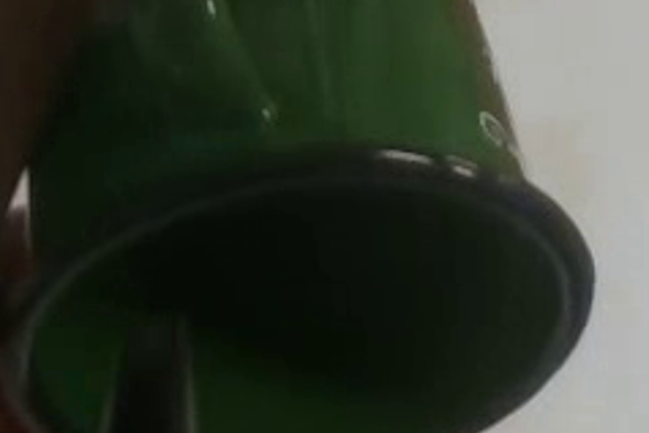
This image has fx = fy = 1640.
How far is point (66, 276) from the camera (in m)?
0.231
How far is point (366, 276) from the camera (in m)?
0.296
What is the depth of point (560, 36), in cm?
62.1
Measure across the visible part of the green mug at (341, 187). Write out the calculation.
Actual size ≈ 8.2 cm
Edges: (54, 111), (587, 252)
Size in the image = √((587 - 54)² + (252 - 111)²) = 551 px
